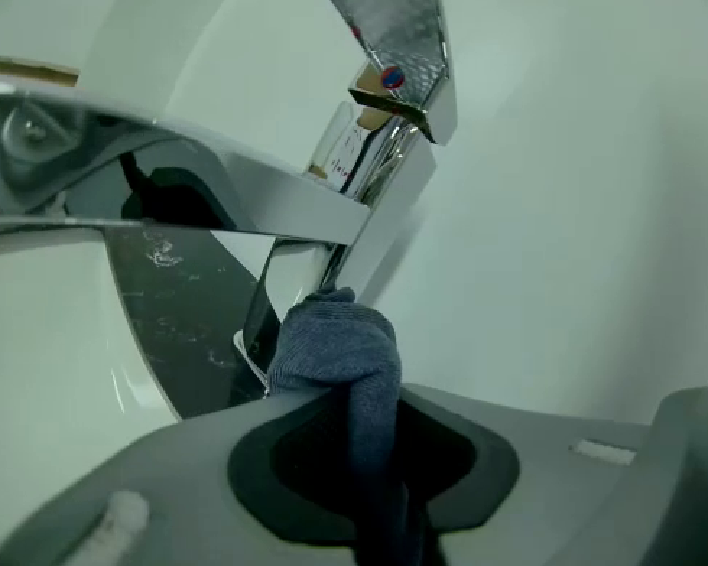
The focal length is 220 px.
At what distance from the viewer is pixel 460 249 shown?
0.141 m

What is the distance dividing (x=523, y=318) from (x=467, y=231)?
0.074 meters

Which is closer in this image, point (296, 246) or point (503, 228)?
point (296, 246)

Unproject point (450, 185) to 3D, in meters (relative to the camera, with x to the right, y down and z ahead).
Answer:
(0.067, -0.068, 0.136)

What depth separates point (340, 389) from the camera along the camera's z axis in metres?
0.092

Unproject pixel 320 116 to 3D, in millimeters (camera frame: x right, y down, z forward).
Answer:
(-31, -149, 165)

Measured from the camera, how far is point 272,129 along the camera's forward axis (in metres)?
0.185

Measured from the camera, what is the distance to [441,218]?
0.142 m

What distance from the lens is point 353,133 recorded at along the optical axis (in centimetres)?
7.4

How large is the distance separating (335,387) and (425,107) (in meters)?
0.119

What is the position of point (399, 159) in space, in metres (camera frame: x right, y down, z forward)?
(0.017, -0.048, 0.077)

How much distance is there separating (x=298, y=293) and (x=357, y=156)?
60 mm

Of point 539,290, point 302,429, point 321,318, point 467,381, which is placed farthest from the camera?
point 467,381

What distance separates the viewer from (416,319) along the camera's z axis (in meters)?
0.160

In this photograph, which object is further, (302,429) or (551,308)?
(551,308)

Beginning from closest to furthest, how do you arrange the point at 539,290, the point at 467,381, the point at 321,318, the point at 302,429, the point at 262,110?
the point at 302,429 → the point at 321,318 → the point at 539,290 → the point at 467,381 → the point at 262,110

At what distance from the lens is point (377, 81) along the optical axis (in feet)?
0.211

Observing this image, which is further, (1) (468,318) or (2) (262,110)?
(2) (262,110)

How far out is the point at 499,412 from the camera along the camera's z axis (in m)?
0.065

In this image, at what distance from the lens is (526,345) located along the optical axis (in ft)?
0.425

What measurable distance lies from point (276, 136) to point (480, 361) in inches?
10.65

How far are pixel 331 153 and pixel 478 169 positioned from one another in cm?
11.0
